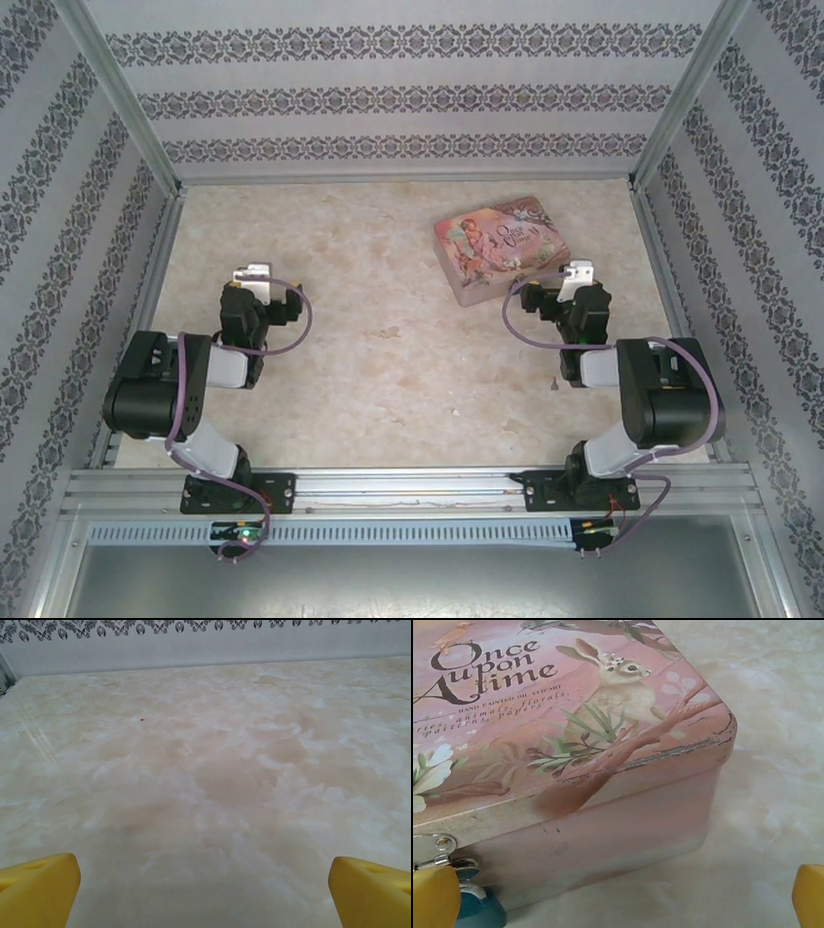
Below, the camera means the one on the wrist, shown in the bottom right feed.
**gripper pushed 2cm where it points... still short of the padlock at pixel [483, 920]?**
yes

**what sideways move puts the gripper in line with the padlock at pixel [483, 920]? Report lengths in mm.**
Close to 63mm to the left.

